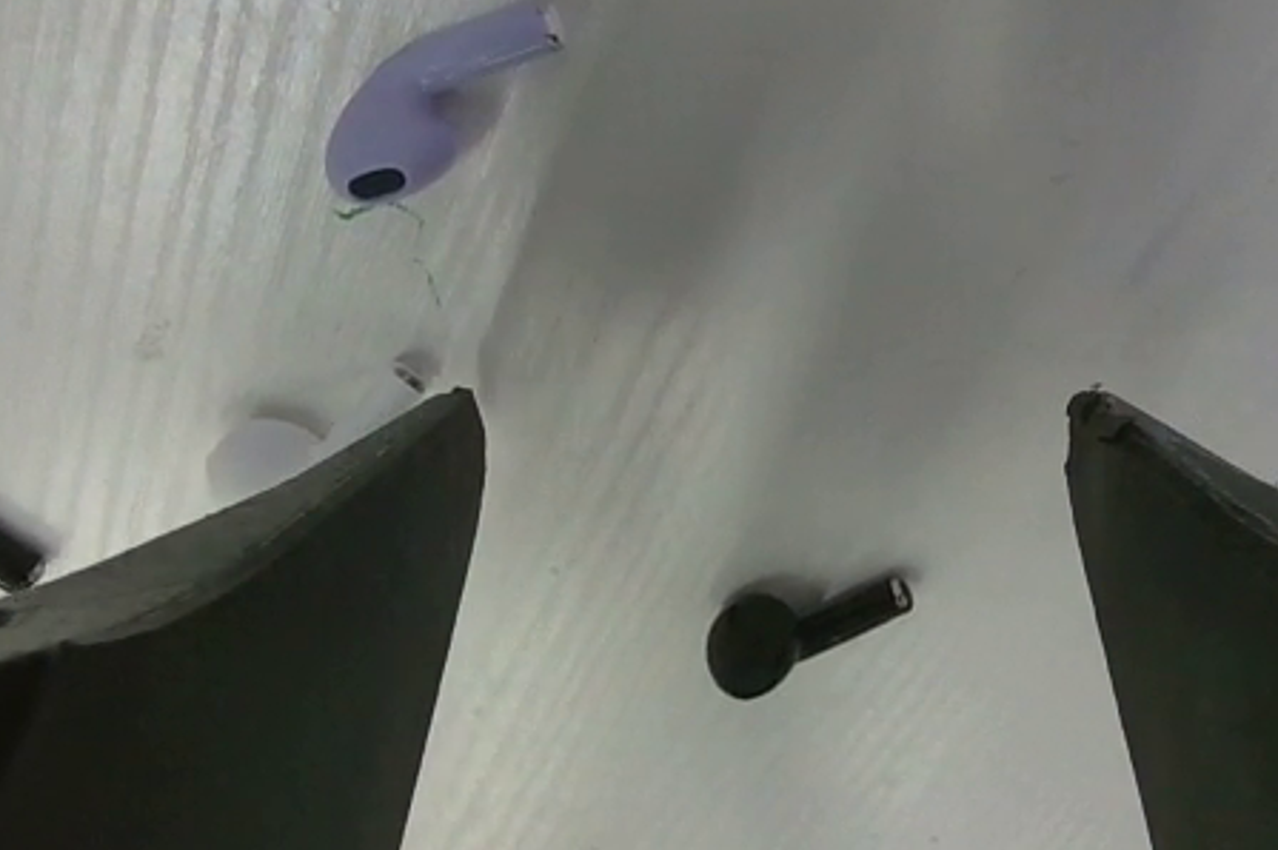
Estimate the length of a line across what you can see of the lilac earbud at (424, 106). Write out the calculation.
True size ≈ 3.1 cm
Edges: (338, 193), (528, 3)
Apparent size = √((528 - 338)² + (193 - 3)²) = 269 px
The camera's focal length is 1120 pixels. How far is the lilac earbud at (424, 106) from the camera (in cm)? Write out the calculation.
Distance from the camera = focal length · true size / apparent size = 1120 · 3.1 / 269 = 12.9 cm
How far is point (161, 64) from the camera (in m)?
0.133
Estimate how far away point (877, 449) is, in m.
0.165
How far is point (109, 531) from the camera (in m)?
0.163
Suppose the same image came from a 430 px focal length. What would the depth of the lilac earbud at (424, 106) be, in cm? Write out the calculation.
Distance from the camera = focal length · true size / apparent size = 430 · 3.1 / 269 = 5.0 cm
